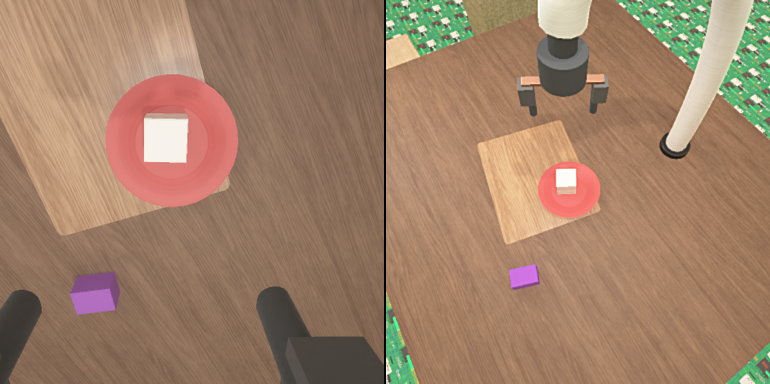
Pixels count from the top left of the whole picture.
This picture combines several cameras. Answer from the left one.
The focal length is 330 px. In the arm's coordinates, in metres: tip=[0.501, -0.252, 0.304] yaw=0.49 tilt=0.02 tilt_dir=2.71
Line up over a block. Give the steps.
Block: pixel (165, 138)
Spot straight below the gripper: (163, 152)
Error right in the image: about 0.002 m
Error up in the image: about 0.018 m
Image right, in the arm's axes = (cos(yaw), sin(yaw)) = (cos(0.49), sin(0.49)) = (0.882, 0.471)
Image up, in the arm's axes = (-sin(yaw), cos(yaw)) = (-0.471, 0.882)
Move = error right * image right + error up * image up = 0.002 * (0.882, 0.471) + 0.018 * (-0.471, 0.882) = (-0.007, 0.017) m
Goal = tip + move = (0.501, -0.252) + (-0.007, 0.017) = (0.494, -0.235) m
Length of the move = sqrt((-0.007)^2 + 0.017^2) = 0.018 m
Already lined up (within 0.02 m)? 0.018 < 0.02, so yes
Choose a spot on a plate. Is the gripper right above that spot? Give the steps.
Plate: pixel (203, 141)
Spot straight below the gripper: (163, 152)
Error right in the image: about 0.052 m
Error up in the image: about 0.004 m
Image right, in the arm's axes = (cos(yaw), sin(yaw)) = (cos(0.49), sin(0.49)) = (0.882, 0.471)
Image up, in the arm's axes = (-sin(yaw), cos(yaw)) = (-0.471, 0.882)
Move = error right * image right + error up * image up = 0.052 * (0.882, 0.471) + 0.004 * (-0.471, 0.882) = (0.044, 0.028) m
Goal = tip + move = (0.501, -0.252) + (0.044, 0.028) = (0.545, -0.224) m
Length of the move = sqrt(0.044^2 + 0.028^2) = 0.052 m
Lined up (within 0.02 m)? 0.052 >= 0.02, so no
